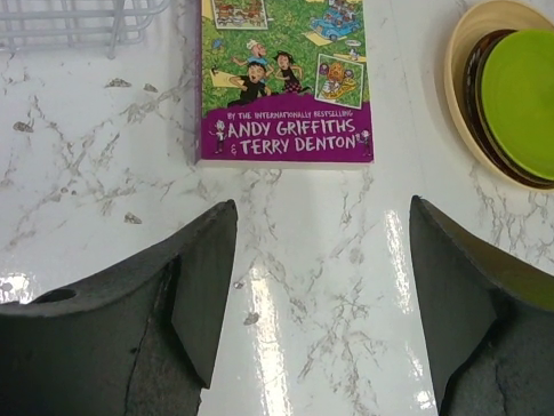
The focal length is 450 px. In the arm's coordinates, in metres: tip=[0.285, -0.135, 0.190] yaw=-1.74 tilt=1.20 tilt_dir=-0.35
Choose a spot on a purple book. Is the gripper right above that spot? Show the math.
Purple book: pixel (282, 52)
Where the gripper would land: (215, 249)
Offset right in the picture ≈ 0.035 m
Offset up in the picture ≈ 0.142 m
Picture right, in the arm's axes = (cos(yaw), sin(yaw)) = (cos(-1.74), sin(-1.74)) = (-0.168, -0.986)
Picture up, in the arm's axes = (-sin(yaw), cos(yaw)) = (0.986, -0.168)
Move = offset right × picture right + offset up × picture up = 0.035 × (-0.168, -0.986) + 0.142 × (0.986, -0.168) = (0.134, -0.058) m
New position = tip + move = (0.285, -0.135) + (0.134, -0.058) = (0.419, -0.193) m
Distance to move = √(0.134² + (-0.058)²) = 0.146 m
Lined up (within 0.02 m)? 0.146 ≥ 0.02, so no
